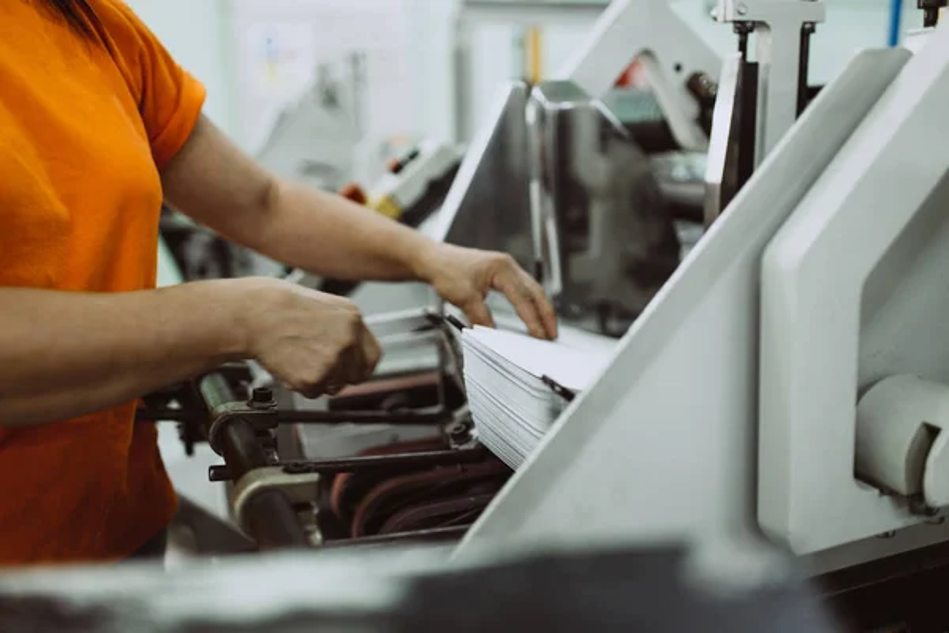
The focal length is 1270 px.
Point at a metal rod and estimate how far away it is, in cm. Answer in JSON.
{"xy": [369, 462], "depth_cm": 141.1}
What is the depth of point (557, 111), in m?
1.87
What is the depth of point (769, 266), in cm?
117.8
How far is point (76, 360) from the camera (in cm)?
122.9
